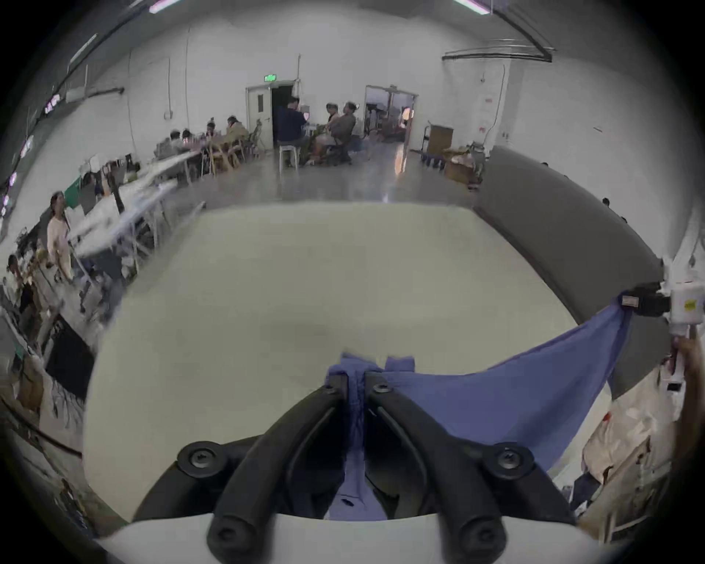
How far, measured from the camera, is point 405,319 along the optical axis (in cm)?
58.9

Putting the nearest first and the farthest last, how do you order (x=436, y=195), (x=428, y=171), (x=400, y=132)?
(x=436, y=195)
(x=428, y=171)
(x=400, y=132)

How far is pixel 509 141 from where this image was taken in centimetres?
467.2

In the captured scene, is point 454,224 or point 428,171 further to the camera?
point 428,171

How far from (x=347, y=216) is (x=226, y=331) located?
0.761 meters

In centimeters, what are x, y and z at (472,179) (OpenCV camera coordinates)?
(248.7, -215.7, 354.8)

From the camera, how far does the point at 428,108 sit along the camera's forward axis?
496.2 cm

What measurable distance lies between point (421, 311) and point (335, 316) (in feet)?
0.855

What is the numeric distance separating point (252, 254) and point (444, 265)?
2.512ft

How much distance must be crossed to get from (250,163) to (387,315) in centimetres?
490.6

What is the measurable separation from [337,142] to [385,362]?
4.117 m

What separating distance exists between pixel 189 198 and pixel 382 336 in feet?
11.838

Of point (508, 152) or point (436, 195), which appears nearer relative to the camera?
point (508, 152)

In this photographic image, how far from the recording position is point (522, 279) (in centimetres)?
76.7

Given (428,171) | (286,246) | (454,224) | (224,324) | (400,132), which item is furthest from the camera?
(400,132)

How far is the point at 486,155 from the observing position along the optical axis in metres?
3.314

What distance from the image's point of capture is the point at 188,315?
527mm

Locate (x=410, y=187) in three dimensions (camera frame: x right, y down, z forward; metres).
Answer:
(0.938, -1.548, 3.080)

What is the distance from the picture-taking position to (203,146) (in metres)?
2.851

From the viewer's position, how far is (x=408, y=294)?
0.661m

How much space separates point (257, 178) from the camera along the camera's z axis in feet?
9.763

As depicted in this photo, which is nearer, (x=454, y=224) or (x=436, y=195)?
(x=454, y=224)

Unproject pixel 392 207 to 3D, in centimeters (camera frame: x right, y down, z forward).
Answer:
(22.8, -43.4, 114.0)
